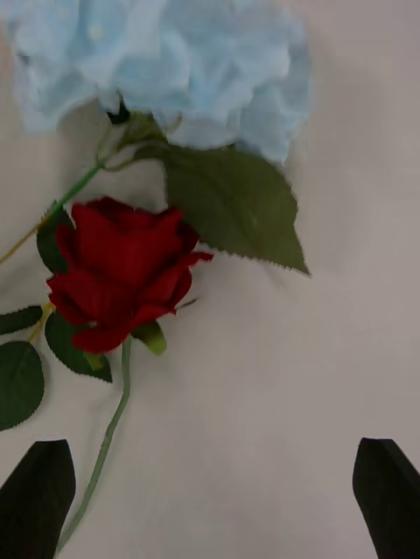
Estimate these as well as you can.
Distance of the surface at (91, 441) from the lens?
0.236 m

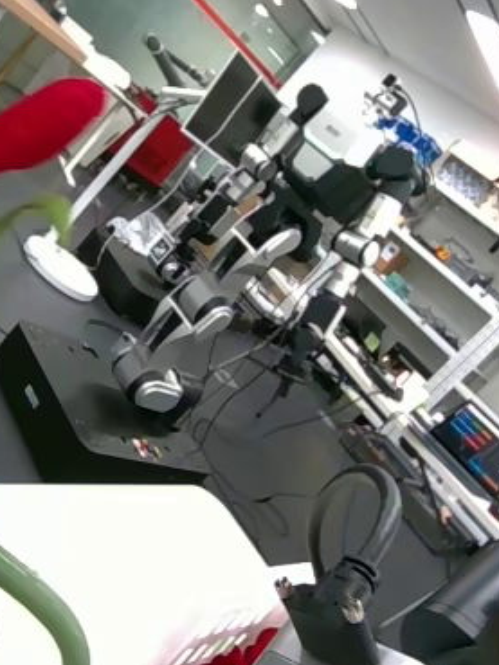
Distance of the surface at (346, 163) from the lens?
2.270 m

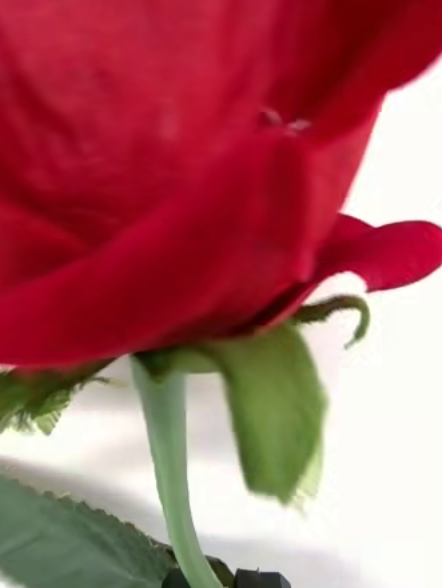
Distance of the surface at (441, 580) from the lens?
0.143 m

